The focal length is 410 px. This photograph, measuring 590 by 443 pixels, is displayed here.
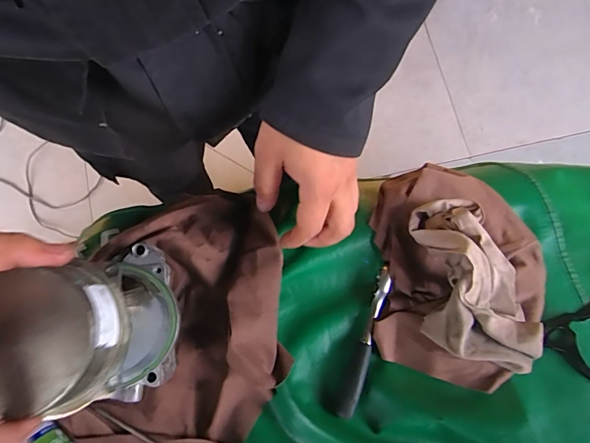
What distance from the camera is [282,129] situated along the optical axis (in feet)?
1.001

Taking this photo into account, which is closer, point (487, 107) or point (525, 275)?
point (525, 275)

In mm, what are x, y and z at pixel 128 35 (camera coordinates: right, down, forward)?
(-84, -94, 206)

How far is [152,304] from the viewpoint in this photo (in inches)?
13.09

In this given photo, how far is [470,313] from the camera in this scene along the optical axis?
1.154ft

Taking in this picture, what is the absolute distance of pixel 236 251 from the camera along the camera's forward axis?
39.2 centimetres

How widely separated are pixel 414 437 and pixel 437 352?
7.4 cm

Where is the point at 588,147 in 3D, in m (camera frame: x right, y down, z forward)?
(0.879, -0.222, 1.219)

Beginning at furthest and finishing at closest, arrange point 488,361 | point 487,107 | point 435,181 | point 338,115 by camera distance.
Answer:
point 487,107 → point 435,181 → point 488,361 → point 338,115

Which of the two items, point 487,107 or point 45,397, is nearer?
point 45,397

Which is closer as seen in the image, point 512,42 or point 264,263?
point 264,263

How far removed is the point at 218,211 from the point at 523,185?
33.6 centimetres

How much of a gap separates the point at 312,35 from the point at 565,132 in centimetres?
129.7

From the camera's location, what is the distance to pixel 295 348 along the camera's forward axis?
0.379 meters

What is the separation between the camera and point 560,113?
1.325 m

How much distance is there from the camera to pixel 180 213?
1.374 ft

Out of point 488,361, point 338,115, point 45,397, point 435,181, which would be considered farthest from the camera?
point 435,181

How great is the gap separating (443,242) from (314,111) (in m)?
0.168

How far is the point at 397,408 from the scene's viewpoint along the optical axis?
0.357 meters

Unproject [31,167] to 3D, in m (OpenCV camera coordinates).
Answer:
(-0.773, -0.158, 1.190)

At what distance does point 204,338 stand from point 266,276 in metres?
0.092

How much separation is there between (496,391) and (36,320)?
35.9 cm

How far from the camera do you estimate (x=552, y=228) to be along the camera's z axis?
0.424 m
